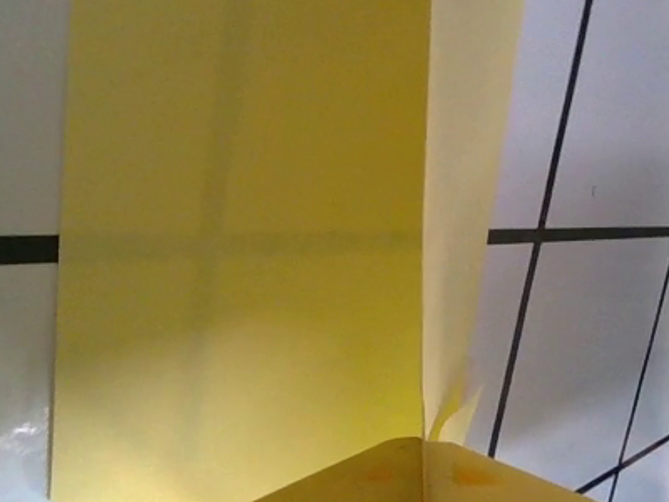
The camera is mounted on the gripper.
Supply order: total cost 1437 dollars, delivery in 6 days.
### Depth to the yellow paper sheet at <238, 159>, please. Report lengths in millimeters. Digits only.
108

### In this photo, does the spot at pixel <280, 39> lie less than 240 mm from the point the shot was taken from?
yes

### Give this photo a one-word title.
Yellow

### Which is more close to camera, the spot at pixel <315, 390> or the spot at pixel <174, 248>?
spot at pixel <174, 248>

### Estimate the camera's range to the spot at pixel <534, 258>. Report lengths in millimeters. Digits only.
176

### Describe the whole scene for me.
A thin, translucent yellow sheet with a fold or edge along its right side lies over a pale surface marked with dark lines. Some of the lines show faintly through it. Two angled yellow-orange shapes meet in a point at the bottom edge of the picture.

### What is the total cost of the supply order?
1437 dollars

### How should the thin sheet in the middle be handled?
Gently by an edge, without creasing it.

